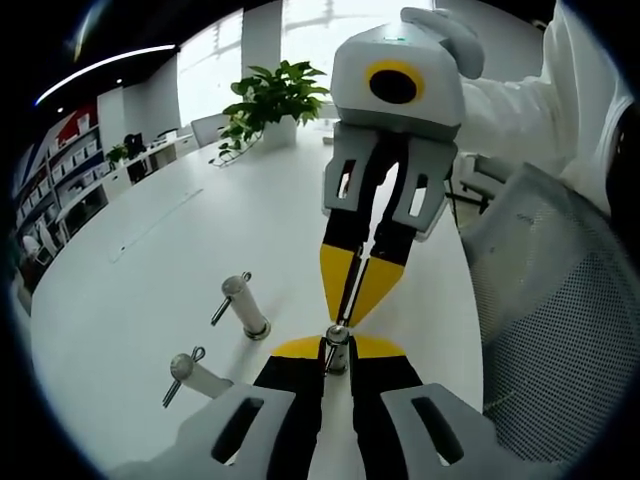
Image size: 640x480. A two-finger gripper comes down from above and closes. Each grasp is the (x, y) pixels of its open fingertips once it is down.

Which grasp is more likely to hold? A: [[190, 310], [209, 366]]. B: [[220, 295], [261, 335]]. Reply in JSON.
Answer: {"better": "B", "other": "misses"}

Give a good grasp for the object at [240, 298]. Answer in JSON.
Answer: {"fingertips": [[209, 347], [268, 284]]}

